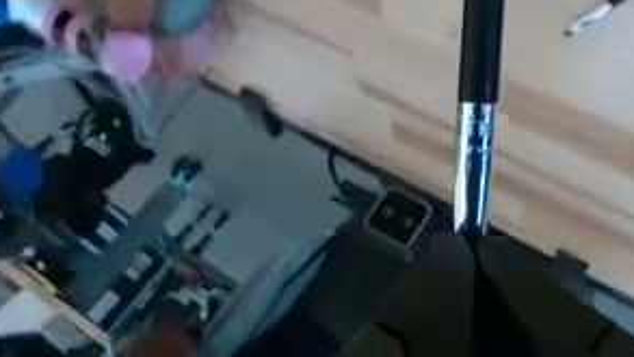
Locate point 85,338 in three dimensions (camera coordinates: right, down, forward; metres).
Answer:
(-1.084, 0.757, 3.543)

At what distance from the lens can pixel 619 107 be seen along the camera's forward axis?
1.170ft

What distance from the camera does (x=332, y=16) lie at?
46.1 centimetres

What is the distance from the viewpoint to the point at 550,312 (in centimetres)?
7.5

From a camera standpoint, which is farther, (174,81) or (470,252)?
(174,81)

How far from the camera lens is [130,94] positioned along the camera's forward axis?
51.6cm

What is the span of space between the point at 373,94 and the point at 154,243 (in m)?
3.471

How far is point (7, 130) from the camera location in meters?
4.005

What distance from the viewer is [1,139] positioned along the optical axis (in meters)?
4.076

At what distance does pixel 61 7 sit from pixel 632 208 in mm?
405

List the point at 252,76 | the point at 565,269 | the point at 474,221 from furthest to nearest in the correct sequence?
the point at 252,76, the point at 565,269, the point at 474,221

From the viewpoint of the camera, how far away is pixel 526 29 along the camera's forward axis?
0.357 m

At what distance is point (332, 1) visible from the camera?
0.448 metres

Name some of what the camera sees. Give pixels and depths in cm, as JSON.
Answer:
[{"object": "silver ferrule", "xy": [468, 163], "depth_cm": 10.6}]

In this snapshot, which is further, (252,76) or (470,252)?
(252,76)

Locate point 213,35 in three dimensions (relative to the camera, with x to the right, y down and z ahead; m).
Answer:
(-0.079, -0.111, 0.555)

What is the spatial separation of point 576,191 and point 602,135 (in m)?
0.068

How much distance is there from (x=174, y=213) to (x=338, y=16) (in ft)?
11.481
